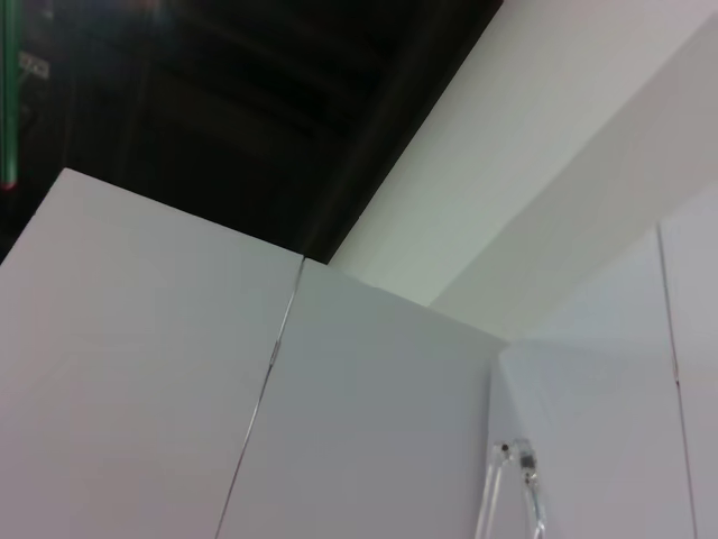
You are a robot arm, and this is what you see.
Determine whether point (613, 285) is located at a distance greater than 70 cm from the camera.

Yes.

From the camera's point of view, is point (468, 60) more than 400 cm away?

No.

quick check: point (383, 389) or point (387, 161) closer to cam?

Point (383, 389), by the look of it.

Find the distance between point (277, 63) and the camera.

Roughly 292.9 cm from the viewpoint.

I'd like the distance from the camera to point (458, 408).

It's roughly 107.4 cm from the lens.

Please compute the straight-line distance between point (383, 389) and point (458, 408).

My estimate is 13.0 cm.

